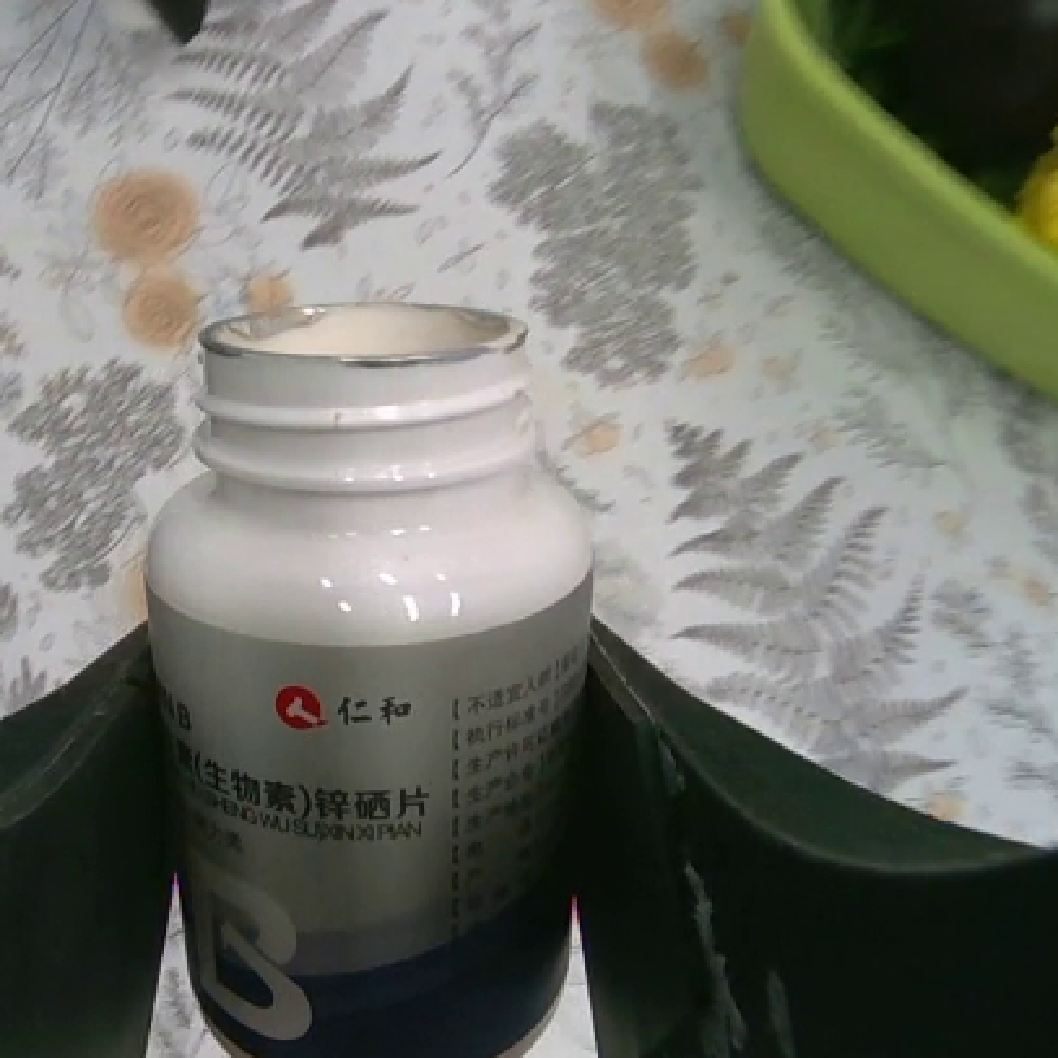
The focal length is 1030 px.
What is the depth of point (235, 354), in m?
0.094
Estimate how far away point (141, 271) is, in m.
0.381
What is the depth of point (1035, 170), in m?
0.362
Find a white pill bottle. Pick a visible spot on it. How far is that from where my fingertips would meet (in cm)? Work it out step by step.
Where the fingertips would meet: at (378, 631), depth ≈ 14.9 cm
White pill bottle: at (373, 560), depth ≈ 9.5 cm
Ahead = object depth - fingertip depth = 9.5 - 14.9 = -5.4 cm
Right of the fingertips ≈ 0.0 cm
Down from the fingertips ≈ -1.4 cm
Straight-line distance = √(ahead² + right² + down²) = √((-5.4)² + 0.0² + (-1.4)²) = 5.6 cm
